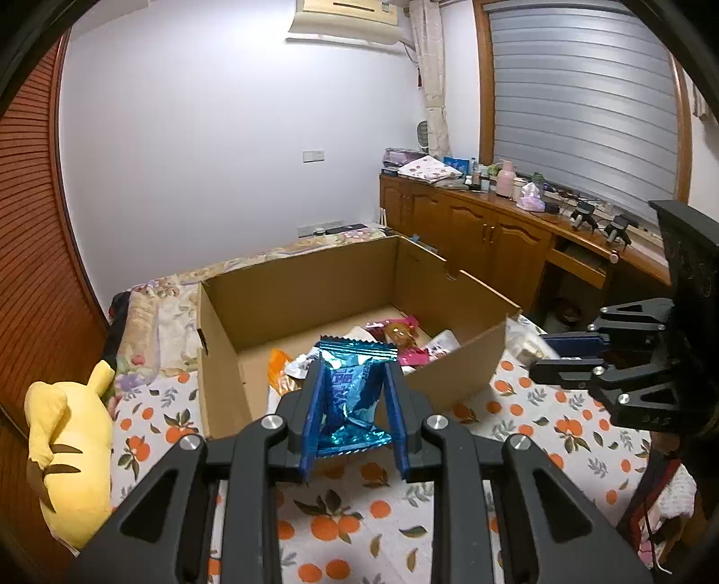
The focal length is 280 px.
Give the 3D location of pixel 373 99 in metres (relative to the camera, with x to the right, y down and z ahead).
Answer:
(0.128, -1.601, 1.808)

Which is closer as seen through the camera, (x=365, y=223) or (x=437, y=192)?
(x=437, y=192)

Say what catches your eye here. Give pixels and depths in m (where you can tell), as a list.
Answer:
- yellow plush toy (67,449)
- blue foil packet (353,387): 0.118 m

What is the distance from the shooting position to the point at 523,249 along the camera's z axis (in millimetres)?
1245

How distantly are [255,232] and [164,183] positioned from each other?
809mm

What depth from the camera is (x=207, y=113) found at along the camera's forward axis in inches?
52.34

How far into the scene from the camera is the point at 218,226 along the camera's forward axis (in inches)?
69.81

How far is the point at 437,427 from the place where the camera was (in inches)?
2.96

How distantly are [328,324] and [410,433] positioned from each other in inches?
14.29

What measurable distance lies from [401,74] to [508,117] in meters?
1.021

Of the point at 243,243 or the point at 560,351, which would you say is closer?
the point at 560,351

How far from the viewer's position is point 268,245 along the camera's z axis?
2048mm

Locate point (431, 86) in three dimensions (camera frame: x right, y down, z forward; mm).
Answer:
(562, -1609, 1590)

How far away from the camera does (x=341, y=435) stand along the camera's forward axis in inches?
4.36

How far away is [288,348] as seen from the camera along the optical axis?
1.262ft

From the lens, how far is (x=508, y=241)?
4.308 ft

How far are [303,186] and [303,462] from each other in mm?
2118

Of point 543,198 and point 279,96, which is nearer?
point 543,198
